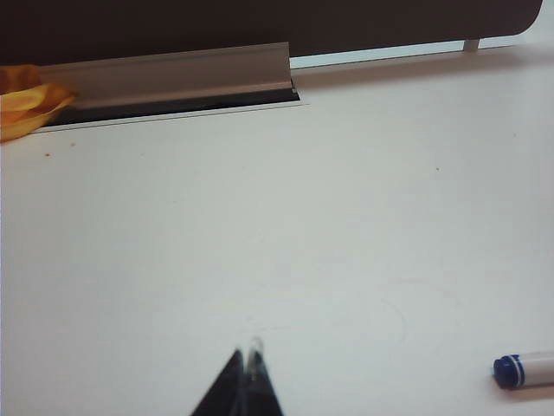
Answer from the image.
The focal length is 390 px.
Pixel (419,335) and pixel (356,224) differ in depth, and the closer of them is pixel (419,335).
The 3D distance between pixel (156,30) and pixel (144,303) comes to 465 millimetres.
Pixel (77,29) has a depth from the camera of 571 millimetres.
As far as I can tell, pixel (156,30) is 586 millimetres from the camera.
Of pixel (144,303) and pixel (448,188), the one with the larger depth is pixel (448,188).
